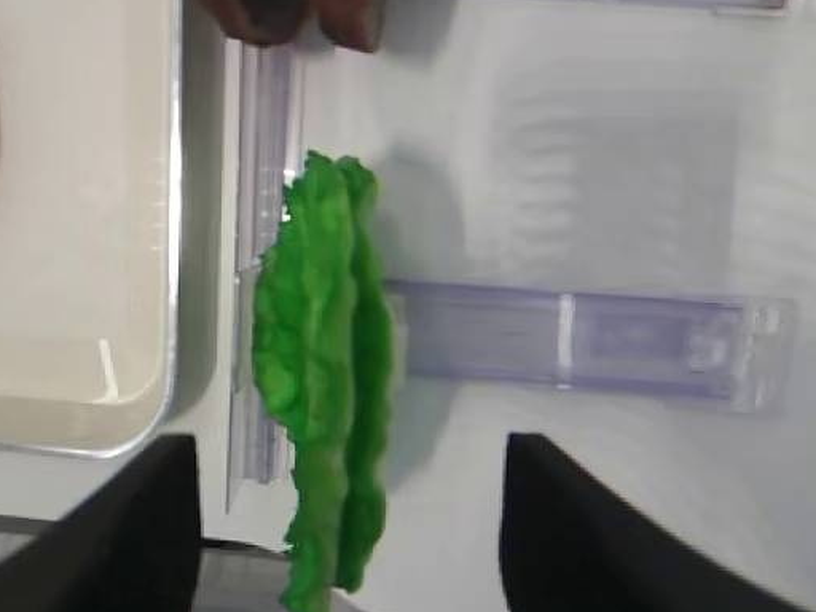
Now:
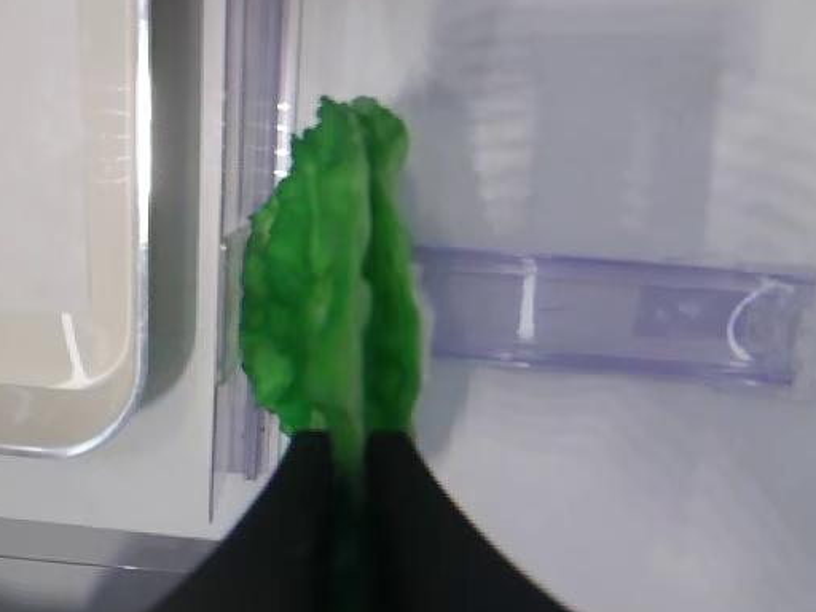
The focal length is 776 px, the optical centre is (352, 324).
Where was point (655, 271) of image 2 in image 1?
[605, 300]
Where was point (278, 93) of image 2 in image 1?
[284, 155]
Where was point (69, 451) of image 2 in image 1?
[103, 454]
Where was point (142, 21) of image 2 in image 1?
[175, 101]
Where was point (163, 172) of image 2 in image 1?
[191, 221]
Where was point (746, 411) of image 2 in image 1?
[693, 423]
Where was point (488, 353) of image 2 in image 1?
[467, 371]
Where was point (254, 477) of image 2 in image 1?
[266, 481]
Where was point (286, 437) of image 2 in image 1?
[293, 445]
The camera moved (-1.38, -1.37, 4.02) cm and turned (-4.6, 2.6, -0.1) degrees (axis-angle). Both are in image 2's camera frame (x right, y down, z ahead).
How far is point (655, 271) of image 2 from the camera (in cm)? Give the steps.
Match in image 1: (605, 300)
Lens distortion: small
Corrected for the turn = (605, 300) rotated by (4.6, -2.6, 0.1) degrees = (568, 239)
Parallax in x = 568 − 655 = -87 px
Pixels from centre = 568 − 352 = 216 px
Depth = (focal length × move right − pixels from centre × move ahead) / parallax = (776 × (-1.38) − 216 × 4.02) / (-87) = (-1070.88 − 868.32) / (-87) = -1939.2 / (-87) = 22.3 cm
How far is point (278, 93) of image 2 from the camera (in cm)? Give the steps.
Match in image 1: (284, 155)
Lens distortion: small
Corrected for the turn = (284, 155) rotated by (4.6, -2.6, 0.1) degrees = (247, 87)
Parallax in x = 247 − 278 = -31 px
Pixels from centre = 247 − 352 = -105 px
Depth = (focal length × move right − pixels from centre × move ahead) / parallax = (776 × (-1.38) − (-105) × 4.02) / (-31) = (-1070.88 − (-422.1)) / (-31) = -648.78 / (-31) = 20.9 cm
